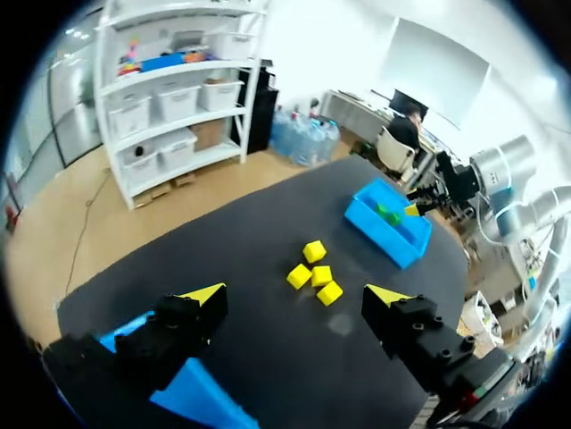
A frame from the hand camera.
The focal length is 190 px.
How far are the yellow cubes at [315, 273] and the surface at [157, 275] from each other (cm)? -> 29.7 centimeters
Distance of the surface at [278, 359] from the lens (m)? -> 0.239 meters
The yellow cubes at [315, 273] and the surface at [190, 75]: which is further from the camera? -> the surface at [190, 75]
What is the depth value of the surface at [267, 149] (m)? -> 1.954 meters
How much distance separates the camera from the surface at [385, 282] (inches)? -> 15.0 inches
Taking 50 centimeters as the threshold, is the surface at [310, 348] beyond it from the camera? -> nope
